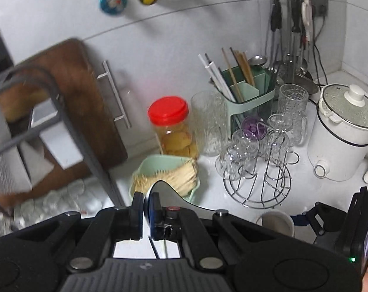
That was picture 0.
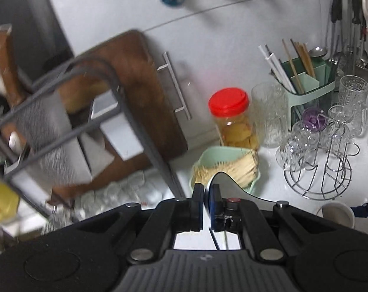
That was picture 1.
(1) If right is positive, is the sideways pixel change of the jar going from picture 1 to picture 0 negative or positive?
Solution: negative
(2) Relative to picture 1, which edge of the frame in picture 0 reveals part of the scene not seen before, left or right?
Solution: right
